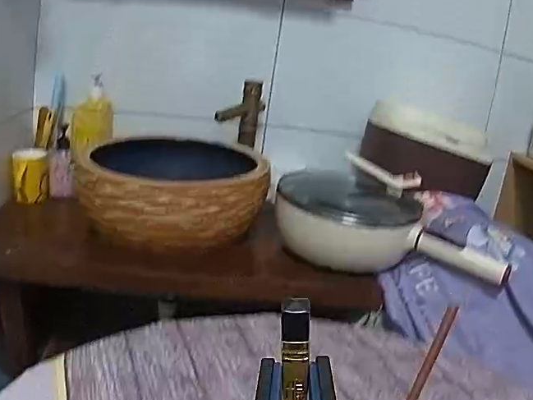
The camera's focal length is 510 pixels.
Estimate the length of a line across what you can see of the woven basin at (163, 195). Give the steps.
Actual size ≈ 35.0 cm
Opposite edges: (76, 194), (266, 194)
Size in the image = 266 - 76 = 190 px
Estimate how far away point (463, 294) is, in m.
0.877
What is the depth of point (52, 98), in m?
1.081
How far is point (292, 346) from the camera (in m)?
0.119
